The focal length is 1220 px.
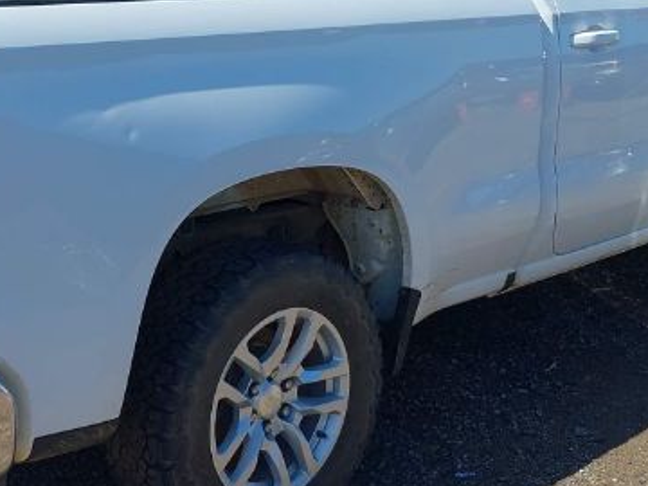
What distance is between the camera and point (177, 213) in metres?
2.92

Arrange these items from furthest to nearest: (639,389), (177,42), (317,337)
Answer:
(639,389)
(317,337)
(177,42)

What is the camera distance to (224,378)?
3.22 meters

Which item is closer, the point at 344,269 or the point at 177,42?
the point at 177,42

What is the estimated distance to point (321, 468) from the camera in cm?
351

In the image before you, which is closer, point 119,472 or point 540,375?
point 119,472

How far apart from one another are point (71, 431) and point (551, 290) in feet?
10.9

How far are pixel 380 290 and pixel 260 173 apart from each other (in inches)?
32.9

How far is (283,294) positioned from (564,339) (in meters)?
2.22

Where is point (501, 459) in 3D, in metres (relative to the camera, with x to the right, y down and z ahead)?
(0.58, 0.71, 4.09)

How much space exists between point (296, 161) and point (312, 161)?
6 centimetres

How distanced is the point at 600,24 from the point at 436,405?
4.84ft

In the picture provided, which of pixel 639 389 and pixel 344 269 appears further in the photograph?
pixel 639 389

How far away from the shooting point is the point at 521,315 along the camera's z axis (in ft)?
17.8

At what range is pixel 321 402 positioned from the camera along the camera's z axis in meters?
3.48

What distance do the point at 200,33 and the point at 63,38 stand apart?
1.31ft

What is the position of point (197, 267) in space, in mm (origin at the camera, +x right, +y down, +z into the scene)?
(-335, 63, 3195)

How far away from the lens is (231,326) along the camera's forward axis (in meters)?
3.12

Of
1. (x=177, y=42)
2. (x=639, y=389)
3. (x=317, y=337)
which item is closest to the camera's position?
(x=177, y=42)

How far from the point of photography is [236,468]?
332cm

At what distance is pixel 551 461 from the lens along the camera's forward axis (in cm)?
408

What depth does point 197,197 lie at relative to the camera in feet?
9.70

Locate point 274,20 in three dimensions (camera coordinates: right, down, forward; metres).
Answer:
(-0.13, -0.58, 3.12)
